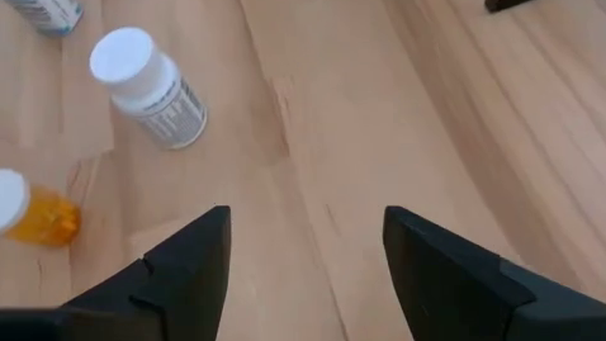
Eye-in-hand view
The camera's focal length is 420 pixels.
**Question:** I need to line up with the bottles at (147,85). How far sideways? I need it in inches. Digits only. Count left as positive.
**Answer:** 4

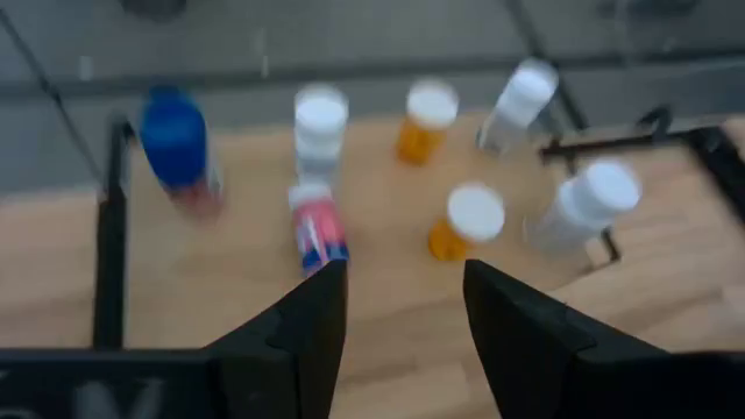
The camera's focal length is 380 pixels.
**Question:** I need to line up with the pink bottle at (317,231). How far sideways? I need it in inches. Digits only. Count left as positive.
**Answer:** 2

